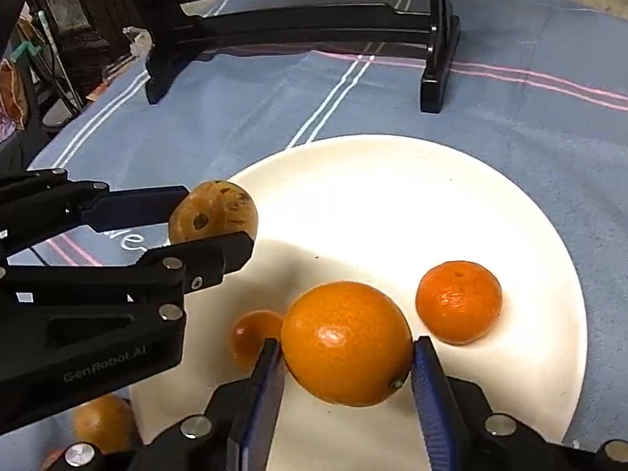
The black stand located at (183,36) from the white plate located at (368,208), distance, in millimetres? Approximately 370 millimetres.
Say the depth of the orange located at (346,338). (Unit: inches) 4 inches from the camera.
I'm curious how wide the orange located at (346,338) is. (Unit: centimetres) I'd estimate 4 centimetres.
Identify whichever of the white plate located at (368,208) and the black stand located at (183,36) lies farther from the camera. The more distant is the black stand.
